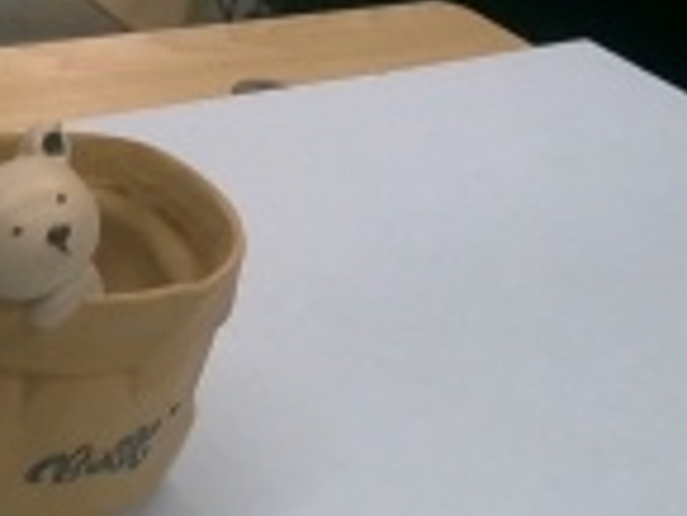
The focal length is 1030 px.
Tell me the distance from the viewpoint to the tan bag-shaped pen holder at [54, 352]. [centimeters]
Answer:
19.8
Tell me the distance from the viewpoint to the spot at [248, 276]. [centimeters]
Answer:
35.8
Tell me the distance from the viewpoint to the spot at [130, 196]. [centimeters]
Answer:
25.6
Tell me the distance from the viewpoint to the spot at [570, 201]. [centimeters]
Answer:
48.8
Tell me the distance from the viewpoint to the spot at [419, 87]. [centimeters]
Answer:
54.2
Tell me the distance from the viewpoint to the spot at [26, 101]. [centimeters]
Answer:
44.6
